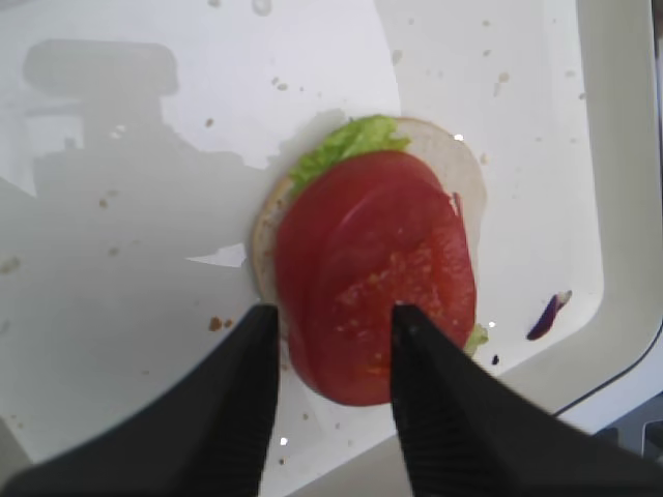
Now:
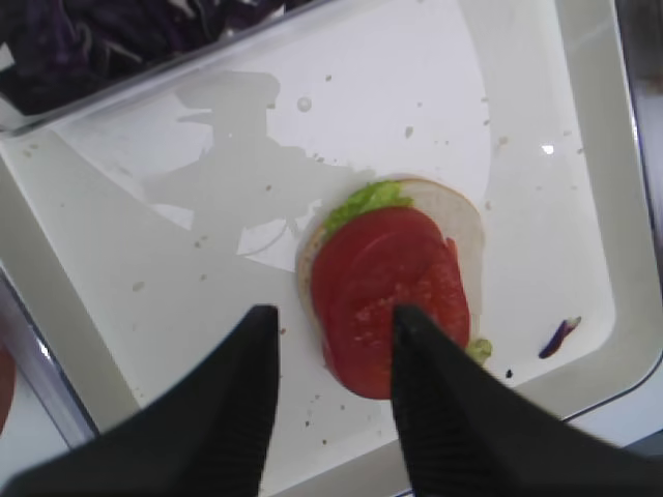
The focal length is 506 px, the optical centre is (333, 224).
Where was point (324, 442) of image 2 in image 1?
[281, 462]
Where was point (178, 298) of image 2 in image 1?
[76, 284]
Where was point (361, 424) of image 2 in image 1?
[327, 436]
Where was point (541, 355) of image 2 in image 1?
[529, 336]
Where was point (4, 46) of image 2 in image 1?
out of view
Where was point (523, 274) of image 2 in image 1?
[516, 243]
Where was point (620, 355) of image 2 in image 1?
[610, 332]
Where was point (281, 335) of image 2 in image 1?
[227, 330]
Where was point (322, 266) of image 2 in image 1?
[292, 232]
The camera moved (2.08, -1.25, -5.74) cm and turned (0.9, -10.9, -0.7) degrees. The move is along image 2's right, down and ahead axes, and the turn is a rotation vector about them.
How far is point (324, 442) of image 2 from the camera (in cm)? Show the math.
In image 1: (281, 462)
Lens distortion: small
With the camera's turn undone = (281, 462) rotated by (-0.9, 10.9, 0.7) degrees = (375, 471)
Shift in x = 375 - 324 = 51 px
Pixels from centre = 375 - 333 = 42 px
Depth = (focal length × move right - pixels from centre × move ahead) / shift = (506 × 2.08 - 42 × (-5.74)) / 51 = (1052.48 - (-241.08)) / 51 = 1293.56 / 51 = 25.4 cm
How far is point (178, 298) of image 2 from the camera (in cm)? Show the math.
In image 1: (76, 284)
Lens distortion: small
With the camera's turn undone = (76, 284) rotated by (-0.9, 10.9, 0.7) degrees = (187, 285)
Shift in y = 285 - 298 = -13 px
Pixels from centre = 285 - 224 = 61 px
Depth = (focal length × move down - pixels from centre × move ahead) / shift = (506 × (-1.25) - 61 × (-5.74)) / (-13) = (-632.5 - (-350.14)) / (-13) = -282.36 / (-13) = 21.7 cm
